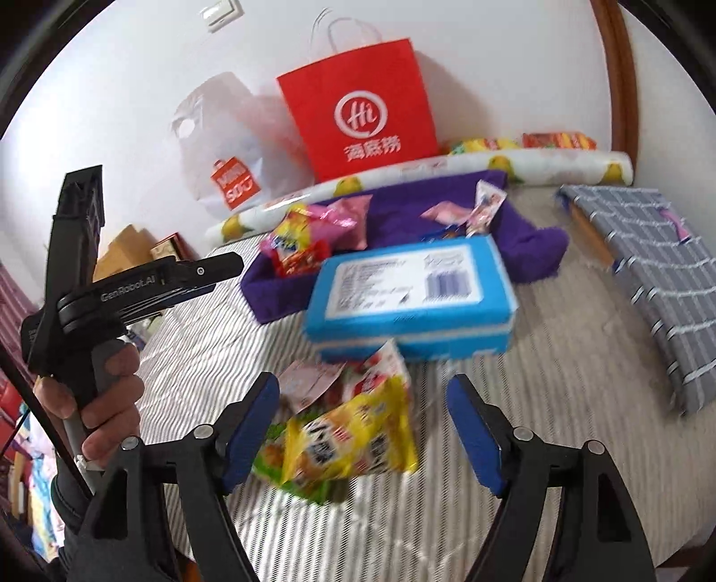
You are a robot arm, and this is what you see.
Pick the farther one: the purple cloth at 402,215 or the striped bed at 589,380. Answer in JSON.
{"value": "purple cloth"}
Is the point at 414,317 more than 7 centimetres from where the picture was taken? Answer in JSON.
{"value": true}
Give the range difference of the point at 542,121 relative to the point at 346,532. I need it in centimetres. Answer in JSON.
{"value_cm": 25.4}
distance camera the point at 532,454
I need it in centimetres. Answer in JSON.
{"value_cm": 6.0}
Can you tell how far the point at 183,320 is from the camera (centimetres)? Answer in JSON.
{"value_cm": 38.3}
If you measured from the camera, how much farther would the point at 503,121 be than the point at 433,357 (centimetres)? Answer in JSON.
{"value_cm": 20.8}
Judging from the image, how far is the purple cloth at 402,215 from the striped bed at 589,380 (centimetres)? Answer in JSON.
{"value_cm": 32.1}
